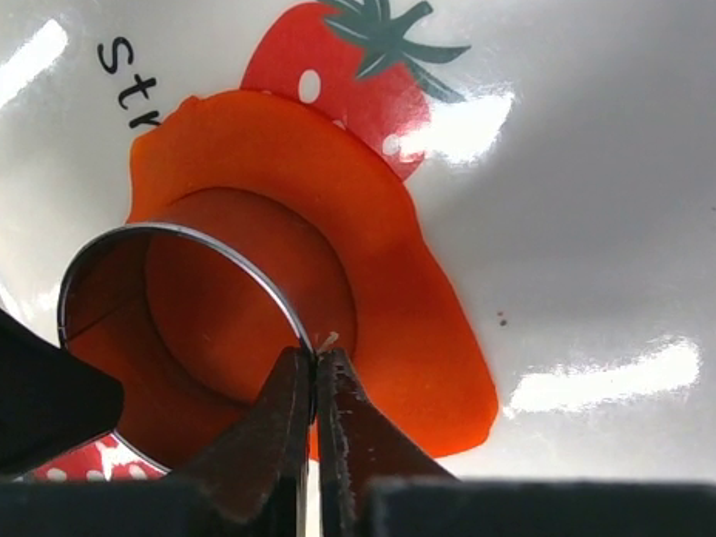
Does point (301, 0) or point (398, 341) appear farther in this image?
point (398, 341)

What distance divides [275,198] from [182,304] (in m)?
0.04

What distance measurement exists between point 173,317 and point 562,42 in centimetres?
11.9

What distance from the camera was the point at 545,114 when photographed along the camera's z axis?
5.38 inches

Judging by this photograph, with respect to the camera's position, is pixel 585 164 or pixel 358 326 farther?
pixel 358 326

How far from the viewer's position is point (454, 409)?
0.556 feet

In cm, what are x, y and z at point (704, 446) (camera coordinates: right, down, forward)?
(7.6, 4.0, 15.1)

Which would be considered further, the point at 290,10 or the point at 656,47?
the point at 290,10

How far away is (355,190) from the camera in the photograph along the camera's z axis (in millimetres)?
157

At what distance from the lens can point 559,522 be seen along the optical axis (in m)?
0.03

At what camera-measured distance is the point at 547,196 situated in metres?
0.14

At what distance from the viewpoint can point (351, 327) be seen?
0.17 metres

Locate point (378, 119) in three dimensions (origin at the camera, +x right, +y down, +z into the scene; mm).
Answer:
(4, -33, 149)

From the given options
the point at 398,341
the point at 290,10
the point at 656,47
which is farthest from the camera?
the point at 398,341

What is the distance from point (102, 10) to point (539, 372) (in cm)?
13.8

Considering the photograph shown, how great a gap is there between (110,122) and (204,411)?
0.08 metres

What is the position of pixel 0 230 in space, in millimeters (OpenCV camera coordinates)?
(-114, -12, 206)

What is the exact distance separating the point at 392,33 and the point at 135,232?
72 mm

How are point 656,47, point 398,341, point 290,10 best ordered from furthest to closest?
point 398,341 > point 290,10 > point 656,47

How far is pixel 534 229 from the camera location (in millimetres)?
146

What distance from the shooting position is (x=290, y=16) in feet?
0.48

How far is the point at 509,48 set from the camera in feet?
0.44

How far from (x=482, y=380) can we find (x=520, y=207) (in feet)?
0.15
